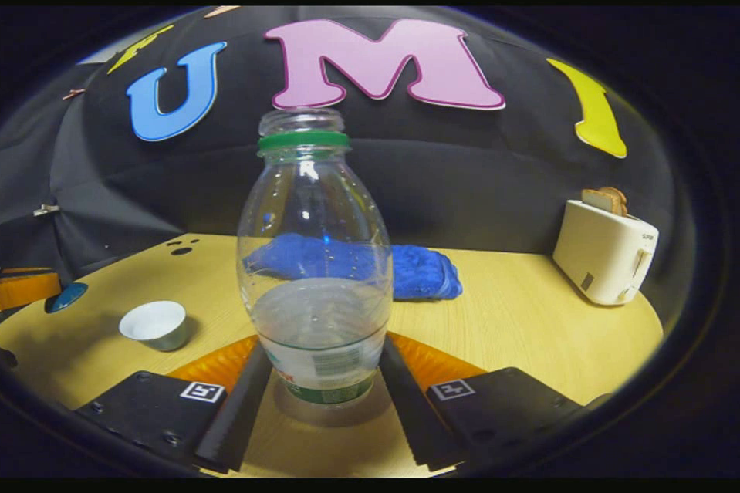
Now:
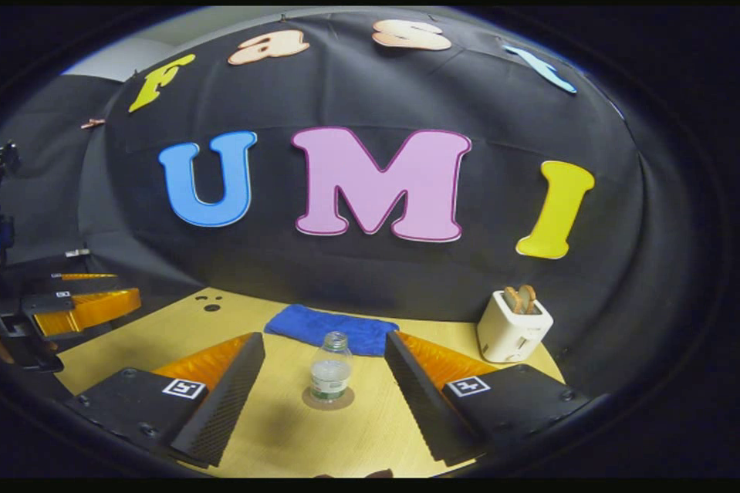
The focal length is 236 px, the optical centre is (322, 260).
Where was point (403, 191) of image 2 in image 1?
[410, 56]
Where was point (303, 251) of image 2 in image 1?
hidden
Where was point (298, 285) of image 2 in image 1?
hidden
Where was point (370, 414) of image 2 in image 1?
hidden
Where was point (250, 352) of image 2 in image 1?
on the gripper
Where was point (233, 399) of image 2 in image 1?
on the gripper
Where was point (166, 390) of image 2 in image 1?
on the gripper
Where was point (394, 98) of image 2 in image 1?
out of view
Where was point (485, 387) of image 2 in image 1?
on the gripper
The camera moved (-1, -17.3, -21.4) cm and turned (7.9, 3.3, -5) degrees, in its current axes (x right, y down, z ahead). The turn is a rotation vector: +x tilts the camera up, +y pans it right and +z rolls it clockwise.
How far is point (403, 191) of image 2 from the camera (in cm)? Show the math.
In image 1: (410, 56)
Lens distortion: too large to triangulate
Depth by eye ≈ 44.8 cm
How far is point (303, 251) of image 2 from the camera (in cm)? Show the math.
In image 1: hidden, so can't triangulate
Depth by eye ≈ 60.1 cm
